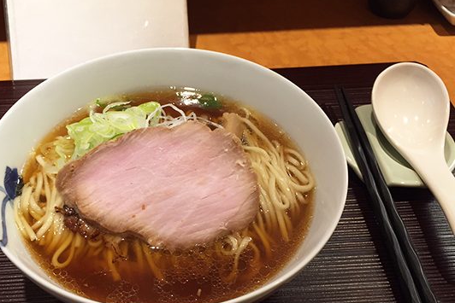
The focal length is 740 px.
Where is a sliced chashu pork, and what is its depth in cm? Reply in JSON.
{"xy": [165, 186], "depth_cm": 40.5}
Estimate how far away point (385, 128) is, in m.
0.47
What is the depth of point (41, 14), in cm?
52.2
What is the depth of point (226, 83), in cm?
46.3
